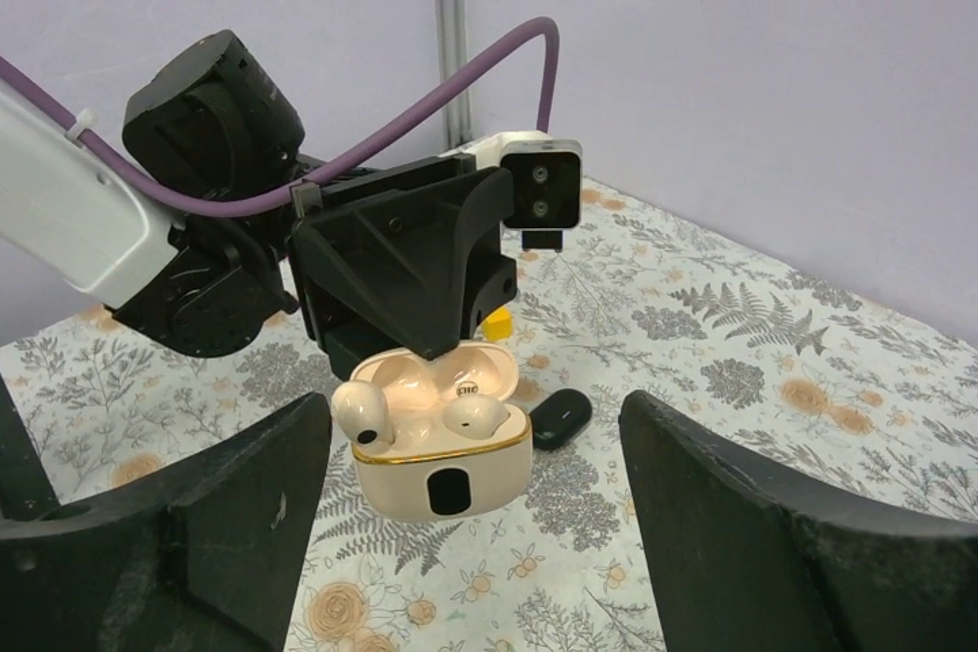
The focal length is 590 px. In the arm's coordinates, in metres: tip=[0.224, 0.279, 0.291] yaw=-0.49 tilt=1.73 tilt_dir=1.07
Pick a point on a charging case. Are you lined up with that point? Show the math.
Charging case: at (440, 474)
Where the gripper would land if lowered vertically: (479, 478)
Gap right in the image ≈ -0.012 m
Gap up in the image ≈ 0.001 m
Image right, in the arm's axes = (cos(yaw), sin(yaw)) = (cos(-0.49), sin(-0.49)) = (0.882, -0.471)
Image up, in the arm's axes = (-sin(yaw), cos(yaw)) = (0.471, 0.882)
Move = gap right * image right + gap up * image up = -0.012 * (0.882, -0.471) + 0.001 * (0.471, 0.882) = (-0.010, 0.007) m
Goal = tip + move = (0.224, 0.279) + (-0.010, 0.007) = (0.214, 0.286) m
Distance to move = sqrt((-0.010)^2 + 0.007^2) = 0.012 m
Lined up (within 0.02 m)? 0.012 < 0.02, so yes
